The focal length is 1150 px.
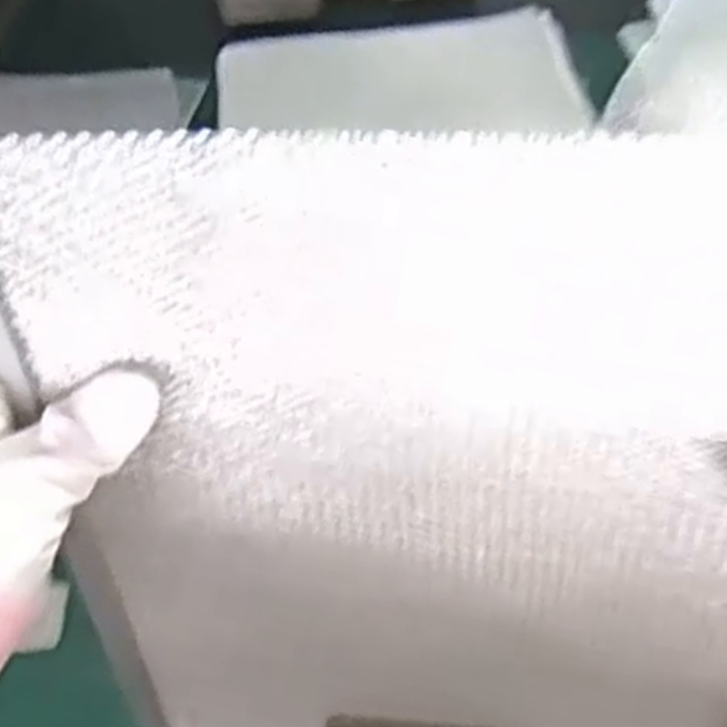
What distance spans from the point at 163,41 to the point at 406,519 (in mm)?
943

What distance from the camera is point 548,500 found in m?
0.36

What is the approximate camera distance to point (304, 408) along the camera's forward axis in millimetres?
348

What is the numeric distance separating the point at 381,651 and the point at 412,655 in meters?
0.01

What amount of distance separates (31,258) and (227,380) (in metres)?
0.07

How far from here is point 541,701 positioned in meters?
0.47

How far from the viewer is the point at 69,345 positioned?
334mm

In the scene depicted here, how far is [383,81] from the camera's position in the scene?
2.948 feet

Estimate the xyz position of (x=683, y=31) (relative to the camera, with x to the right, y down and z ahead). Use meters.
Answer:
(0.232, -0.240, 0.831)

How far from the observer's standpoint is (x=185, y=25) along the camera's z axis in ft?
4.04

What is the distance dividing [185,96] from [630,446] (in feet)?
2.08

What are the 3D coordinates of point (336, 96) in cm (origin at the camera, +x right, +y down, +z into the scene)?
(-2.1, -20.8, 89.5)

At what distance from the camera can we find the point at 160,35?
121.2 cm

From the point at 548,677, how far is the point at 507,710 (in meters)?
0.02

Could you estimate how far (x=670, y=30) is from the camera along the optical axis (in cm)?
83.5

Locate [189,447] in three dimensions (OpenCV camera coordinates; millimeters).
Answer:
(-55, 27, 361)

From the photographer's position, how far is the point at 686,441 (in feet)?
1.12

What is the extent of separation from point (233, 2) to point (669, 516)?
0.84m
